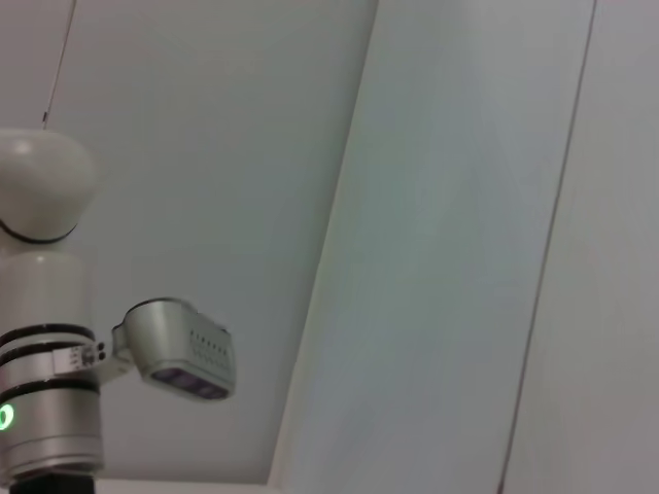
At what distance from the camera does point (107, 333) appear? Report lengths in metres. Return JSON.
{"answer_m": 0.726}
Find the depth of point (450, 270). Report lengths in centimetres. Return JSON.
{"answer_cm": 61.9}
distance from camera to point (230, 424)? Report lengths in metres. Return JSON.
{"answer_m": 0.811}
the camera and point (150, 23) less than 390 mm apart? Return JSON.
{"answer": false}
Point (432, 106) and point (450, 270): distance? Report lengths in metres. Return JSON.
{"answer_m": 0.183}
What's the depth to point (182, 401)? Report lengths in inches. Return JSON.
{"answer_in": 30.6}
